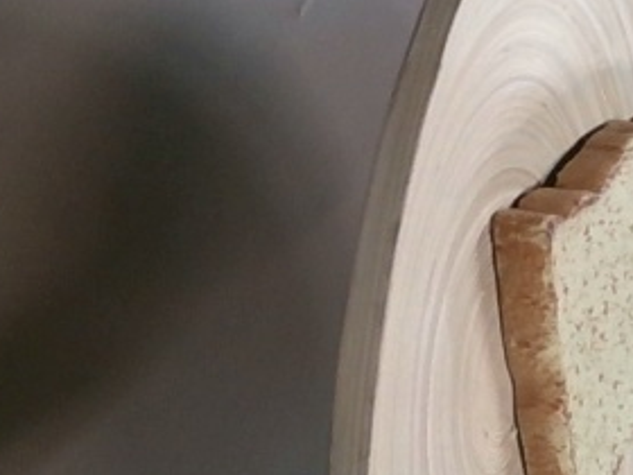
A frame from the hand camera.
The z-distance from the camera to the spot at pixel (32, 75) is 24.2 centimetres.
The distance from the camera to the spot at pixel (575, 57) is 26.8 centimetres.
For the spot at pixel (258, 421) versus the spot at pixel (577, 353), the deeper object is the spot at pixel (258, 421).
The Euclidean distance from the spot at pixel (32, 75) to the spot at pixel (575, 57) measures 15.9 centimetres.
